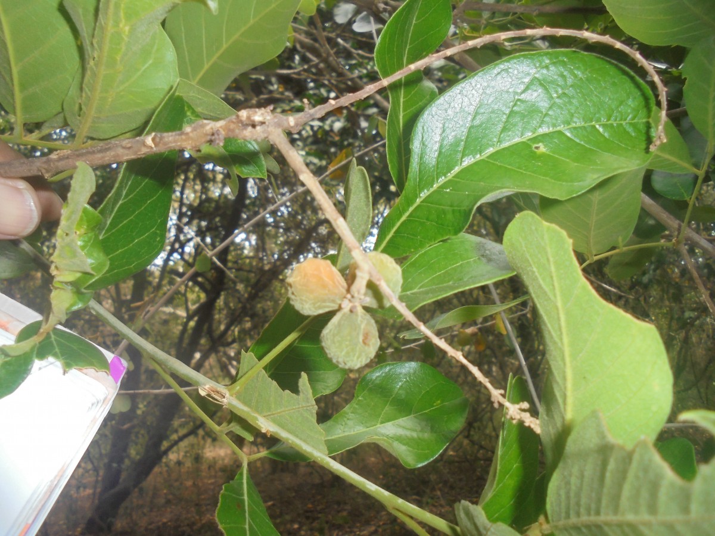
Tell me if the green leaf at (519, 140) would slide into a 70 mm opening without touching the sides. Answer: yep
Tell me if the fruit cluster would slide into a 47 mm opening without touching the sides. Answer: yep
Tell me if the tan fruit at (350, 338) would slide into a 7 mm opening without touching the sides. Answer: nope
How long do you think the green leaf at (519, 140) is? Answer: about 113 mm
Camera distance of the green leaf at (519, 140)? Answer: about 249 mm
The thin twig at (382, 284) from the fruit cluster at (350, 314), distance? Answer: about 21 mm
